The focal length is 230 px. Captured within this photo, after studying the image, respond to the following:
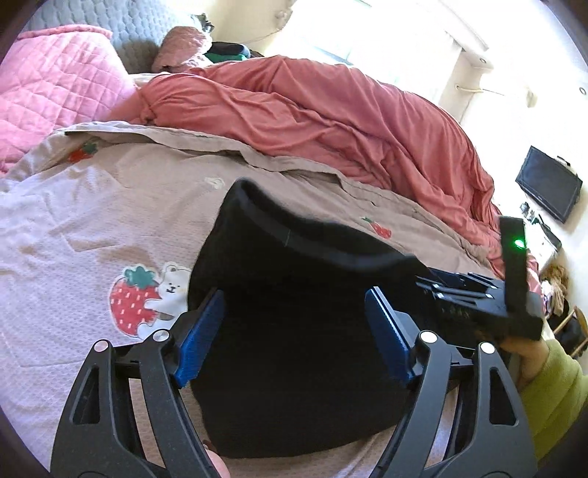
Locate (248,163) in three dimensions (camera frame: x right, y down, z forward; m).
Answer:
(-0.092, -0.146, 0.441)

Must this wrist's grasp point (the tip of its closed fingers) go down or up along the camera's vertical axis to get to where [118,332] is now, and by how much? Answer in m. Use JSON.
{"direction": "down", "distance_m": 0.040}

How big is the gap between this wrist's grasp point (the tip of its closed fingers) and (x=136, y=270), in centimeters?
15.2

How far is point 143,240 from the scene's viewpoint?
19.8 centimetres

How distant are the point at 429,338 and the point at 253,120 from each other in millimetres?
498

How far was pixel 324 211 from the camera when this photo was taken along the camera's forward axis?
1.295 feet

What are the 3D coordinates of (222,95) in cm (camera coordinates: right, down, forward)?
(-16.3, -31.9, 43.1)

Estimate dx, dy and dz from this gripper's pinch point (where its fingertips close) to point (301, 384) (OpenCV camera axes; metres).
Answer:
(0.006, 0.077, 0.013)

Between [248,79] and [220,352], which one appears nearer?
[220,352]

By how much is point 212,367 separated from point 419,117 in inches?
29.08

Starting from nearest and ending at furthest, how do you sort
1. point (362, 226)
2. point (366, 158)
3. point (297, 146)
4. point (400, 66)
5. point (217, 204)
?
point (217, 204) < point (362, 226) < point (297, 146) < point (366, 158) < point (400, 66)

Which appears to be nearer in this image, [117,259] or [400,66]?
[117,259]

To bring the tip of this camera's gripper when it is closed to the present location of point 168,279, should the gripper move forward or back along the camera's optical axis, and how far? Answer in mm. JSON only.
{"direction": "forward", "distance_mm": 52}

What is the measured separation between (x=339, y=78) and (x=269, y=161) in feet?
0.998

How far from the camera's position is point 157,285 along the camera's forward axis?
0.173 m

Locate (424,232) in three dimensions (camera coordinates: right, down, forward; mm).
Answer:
(345, -6, 526)

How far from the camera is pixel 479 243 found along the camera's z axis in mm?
608

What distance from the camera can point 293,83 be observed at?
48.5 cm

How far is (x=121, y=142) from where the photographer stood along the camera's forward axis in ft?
0.914

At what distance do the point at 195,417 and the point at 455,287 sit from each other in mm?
304

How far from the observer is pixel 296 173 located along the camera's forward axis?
0.480 meters

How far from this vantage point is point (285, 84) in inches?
19.14

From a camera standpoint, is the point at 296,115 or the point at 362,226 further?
the point at 296,115

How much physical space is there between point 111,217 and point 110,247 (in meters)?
0.048

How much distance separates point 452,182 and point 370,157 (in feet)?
1.233

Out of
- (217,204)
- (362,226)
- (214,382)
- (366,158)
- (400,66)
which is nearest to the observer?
(214,382)

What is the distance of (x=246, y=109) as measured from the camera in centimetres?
44.7
